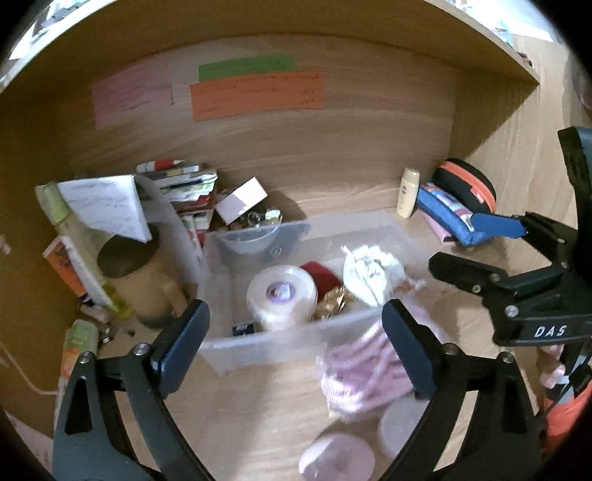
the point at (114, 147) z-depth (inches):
10.3
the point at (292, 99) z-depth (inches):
12.0
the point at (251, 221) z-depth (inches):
12.8
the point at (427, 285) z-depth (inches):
7.2
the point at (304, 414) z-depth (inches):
6.7
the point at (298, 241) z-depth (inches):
12.6
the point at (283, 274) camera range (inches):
9.1
